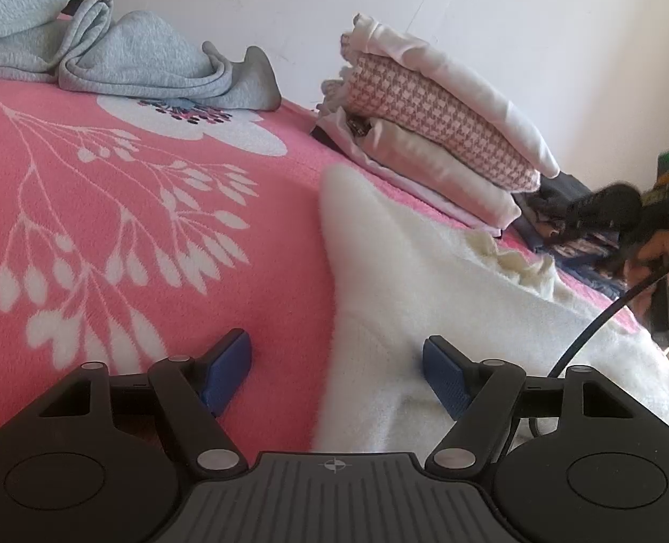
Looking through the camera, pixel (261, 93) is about 44.3 cm away.
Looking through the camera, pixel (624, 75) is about 113.3 cm away.
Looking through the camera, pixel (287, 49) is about 124.3 cm away.
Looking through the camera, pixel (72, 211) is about 15.4 cm away.
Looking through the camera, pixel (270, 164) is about 32.3 cm away.
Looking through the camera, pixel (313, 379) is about 15.2 cm away.
